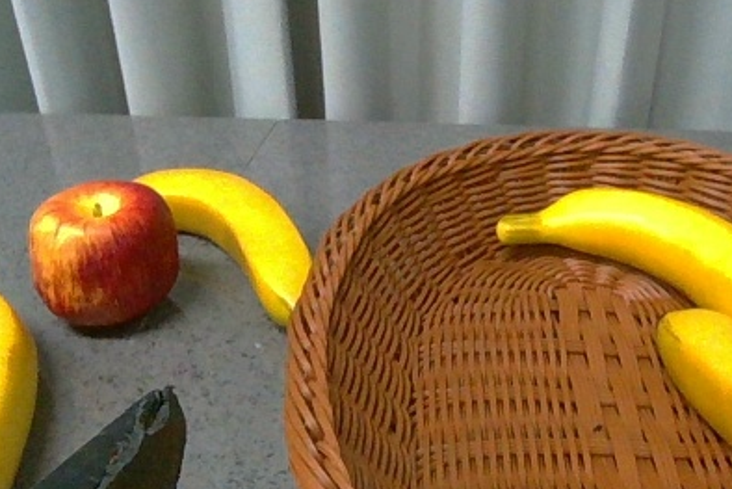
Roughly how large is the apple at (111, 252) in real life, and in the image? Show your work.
Real span: about 6.9 cm
Opposite edges: (32, 263), (177, 243)
Span in the image = sqrt((177 - 32)^2 + (263 - 243)^2) = 146 px
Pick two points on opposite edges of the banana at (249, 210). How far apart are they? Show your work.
Real span: about 4.0 cm
Opposite edges: (218, 244), (267, 193)
Span in the image = sqrt((267 - 218)^2 + (244 - 193)^2) = 71 px
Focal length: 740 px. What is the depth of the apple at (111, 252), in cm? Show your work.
Depth = focal length * real span / span in the image = 740 * 6.9 / 146 = 35.0 cm
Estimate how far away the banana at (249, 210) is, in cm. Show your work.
Depth = focal length * real span / span in the image = 740 * 4.0 / 71 = 41.7 cm
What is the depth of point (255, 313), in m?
0.389
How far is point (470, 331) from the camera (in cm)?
35.9
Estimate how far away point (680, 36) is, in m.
0.616
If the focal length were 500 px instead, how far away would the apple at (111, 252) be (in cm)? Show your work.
Depth = focal length * real span / span in the image = 500 * 6.9 / 146 = 23.6 cm
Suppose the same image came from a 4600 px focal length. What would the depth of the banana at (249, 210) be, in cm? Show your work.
Depth = focal length * real span / span in the image = 4600 * 4.0 / 71 = 259.2 cm
